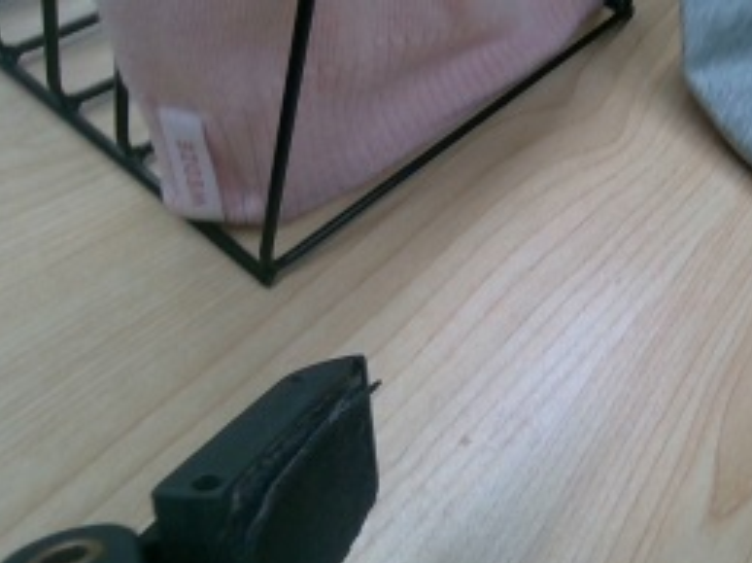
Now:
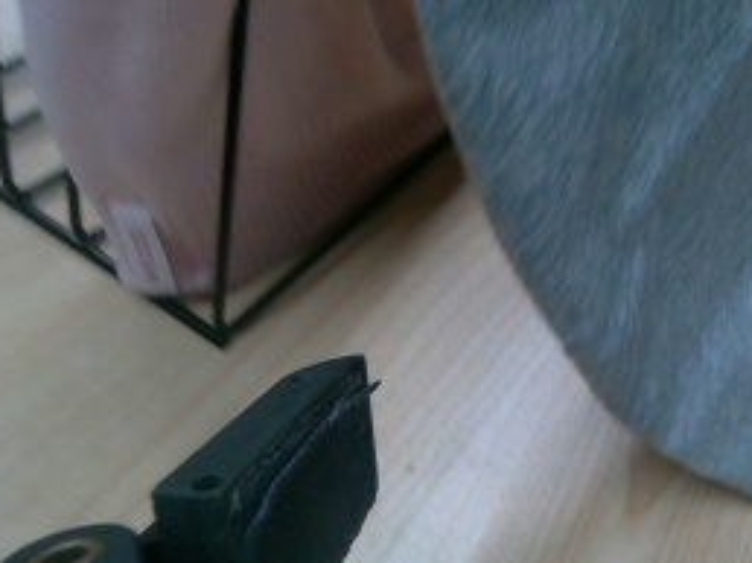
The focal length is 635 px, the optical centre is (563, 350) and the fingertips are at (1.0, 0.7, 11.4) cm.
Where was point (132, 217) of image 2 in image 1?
[182, 124]
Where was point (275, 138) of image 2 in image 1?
[350, 44]
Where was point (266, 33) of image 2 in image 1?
out of view
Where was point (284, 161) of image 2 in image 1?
[354, 81]
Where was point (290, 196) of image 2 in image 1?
[356, 126]
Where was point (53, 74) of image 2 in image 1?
out of view
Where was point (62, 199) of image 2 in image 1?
[110, 110]
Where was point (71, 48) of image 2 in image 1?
out of view
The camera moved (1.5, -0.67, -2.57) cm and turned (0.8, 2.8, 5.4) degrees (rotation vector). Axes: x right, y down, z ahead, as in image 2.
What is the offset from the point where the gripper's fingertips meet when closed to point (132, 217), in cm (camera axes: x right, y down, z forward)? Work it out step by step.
Match in image 1: (182, 124)
Lens distortion: small
With the camera's turn undone = (182, 124) rotated by (-0.8, -2.8, -5.4) degrees = (120, 166)
Shift in y = 166 − 217 = -51 px
Pixels from centre = 166 − 350 = -184 px
Depth = (focal length × move down − pixels from centre × move ahead) ÷ shift = (635 × (-0.67) − (-184) × (-2.57)) ÷ (-51) = (-425.45 − 472.88) ÷ (-51) = -898.33 ÷ (-51) = 17.6 cm
Right of the camera ≈ -12.1 cm
Down from the camera ≈ -3.7 cm
From the fingertips = (right, down, depth) − fingertips = (-12.1, -3.7, 17.6) − (1.0, 0.7, 11.4) = (-13.1, -4.4, 6.2) cm
Between the fingers? no
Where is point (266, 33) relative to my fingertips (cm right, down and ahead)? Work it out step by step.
Match in image 1: out of view, so can't triangulate
Estimated depth ≈ 16.8 cm
Right of the camera = (x − centre x) × depth ÷ focal length = (266 − 563) × 16.8 ÷ 635 = -7.9 cm
Down from the camera = (y − centre y) × depth ÷ focal length = (33 − 350) × 16.8 ÷ 635 = -8.4 cm
From the fingertips = (right, down, depth) − fingertips = (-7.9, -8.4, 16.8) − (1.0, 0.7, 11.4) = (-8.9, -9.1, 5.4) cm
Between the fingers? no
